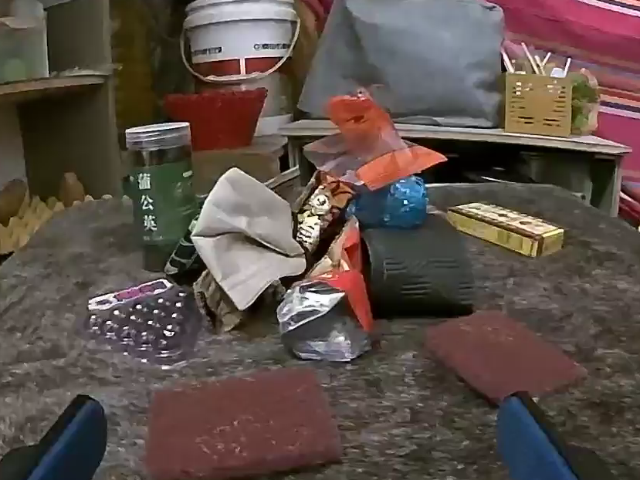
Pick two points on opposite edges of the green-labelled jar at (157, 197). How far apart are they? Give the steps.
Real size ≈ 5.4 cm
Edge pixels: (133, 199), (194, 194)
Apparent size = √((194 − 133)² + (199 − 194)²) = 61 px
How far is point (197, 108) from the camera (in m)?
0.945
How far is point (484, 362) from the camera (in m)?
0.240
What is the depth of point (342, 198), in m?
0.397
